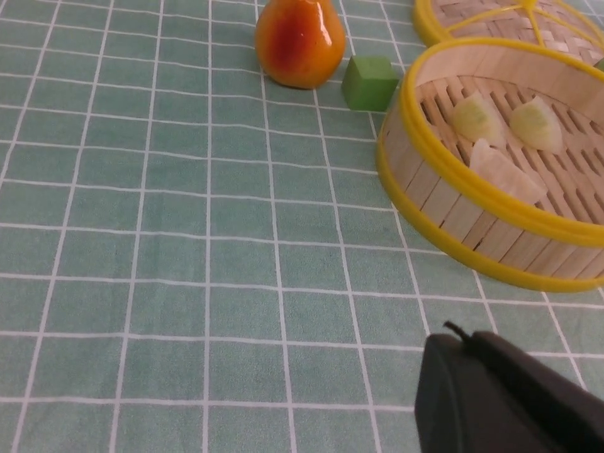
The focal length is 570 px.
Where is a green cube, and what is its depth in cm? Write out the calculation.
Location: (370, 82)
Endpoints: (368, 110), (371, 56)
Size in the image = sqrt((371 - 368)^2 + (110 - 56)^2) = 54 px
Actual size ≈ 4.7 cm
Distance = focal length * actual size / size in the image = 570 * 4.7 / 54 = 49.6 cm
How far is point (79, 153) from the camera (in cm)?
43.0
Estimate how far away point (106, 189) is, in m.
0.410
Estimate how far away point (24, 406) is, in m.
0.306
